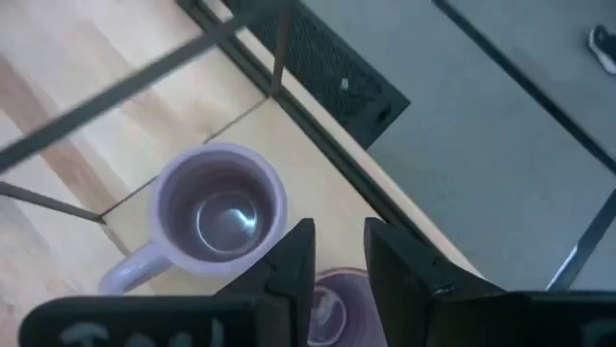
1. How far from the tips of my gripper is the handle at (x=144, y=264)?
~13.6 cm
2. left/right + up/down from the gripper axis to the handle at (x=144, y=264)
left: 10.8 cm / down: 5.8 cm
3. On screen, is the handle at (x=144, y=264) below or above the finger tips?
below
